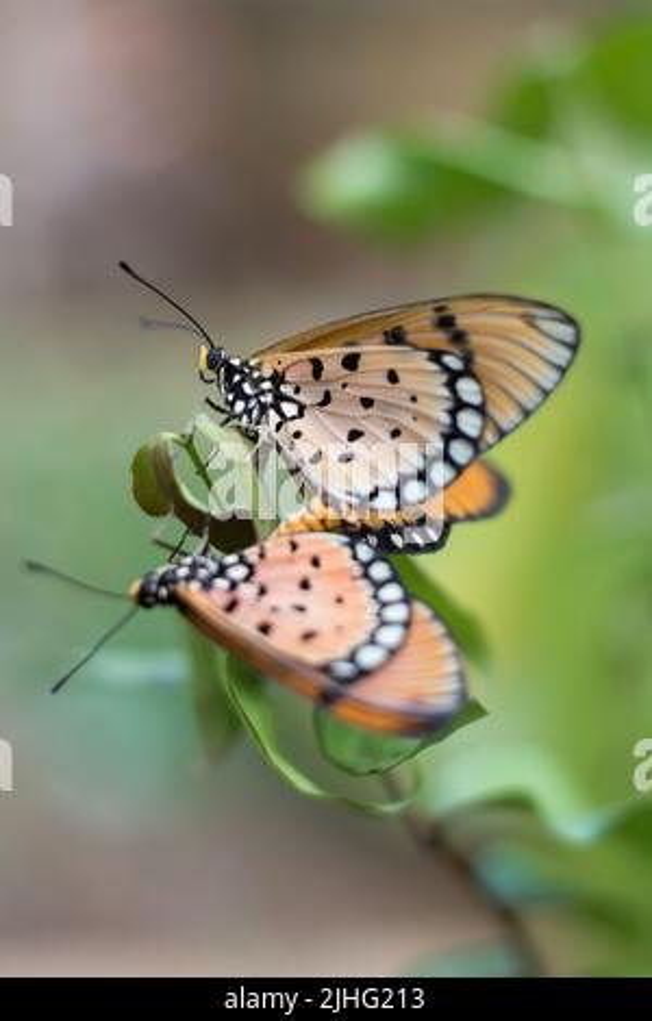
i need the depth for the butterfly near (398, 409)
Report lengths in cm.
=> 21.5
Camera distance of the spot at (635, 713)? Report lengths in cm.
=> 25.9
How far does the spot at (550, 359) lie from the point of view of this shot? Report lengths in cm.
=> 21.0
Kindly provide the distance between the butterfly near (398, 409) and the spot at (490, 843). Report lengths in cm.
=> 5.3
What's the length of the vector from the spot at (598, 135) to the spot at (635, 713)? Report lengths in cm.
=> 6.8
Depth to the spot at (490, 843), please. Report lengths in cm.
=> 24.3
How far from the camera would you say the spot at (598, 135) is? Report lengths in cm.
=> 27.5
